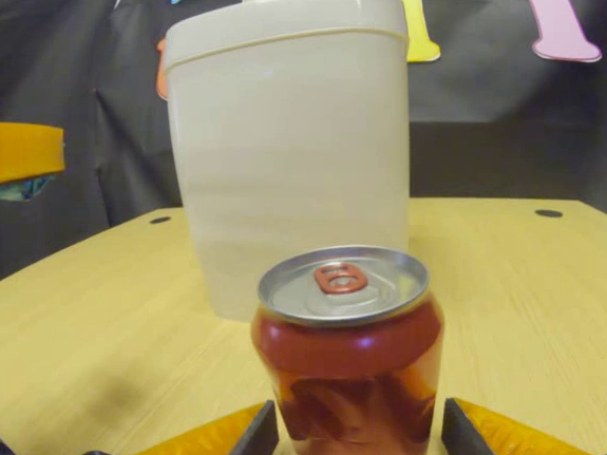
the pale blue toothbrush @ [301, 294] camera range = no pale blue toothbrush in view
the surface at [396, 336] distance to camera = 9 cm
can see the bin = yep
